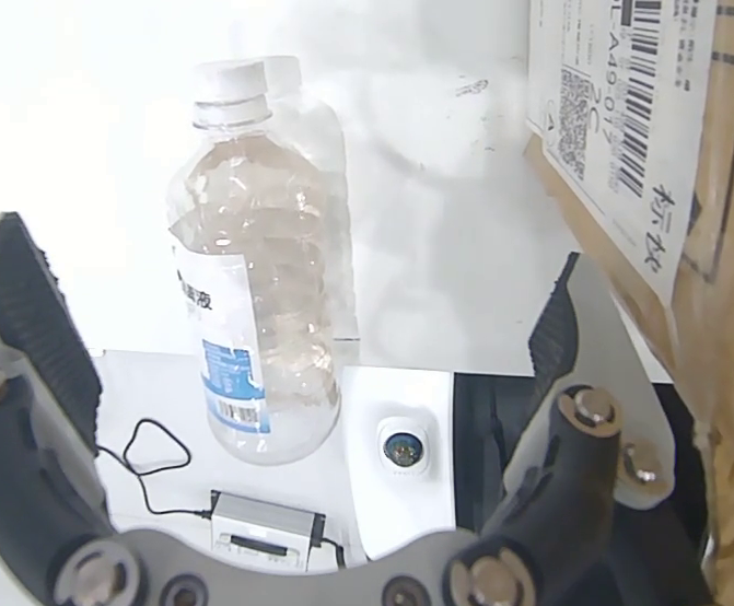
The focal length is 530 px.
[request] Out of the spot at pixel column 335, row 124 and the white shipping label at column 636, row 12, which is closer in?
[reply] white shipping label at column 636, row 12
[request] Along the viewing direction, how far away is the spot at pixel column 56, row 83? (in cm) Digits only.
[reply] 22.5
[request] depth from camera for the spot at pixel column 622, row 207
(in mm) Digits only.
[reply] 115
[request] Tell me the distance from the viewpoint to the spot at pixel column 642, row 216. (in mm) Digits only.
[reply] 106
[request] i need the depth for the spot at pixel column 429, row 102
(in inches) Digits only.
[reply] 8.6
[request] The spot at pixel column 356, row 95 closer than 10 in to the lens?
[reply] yes
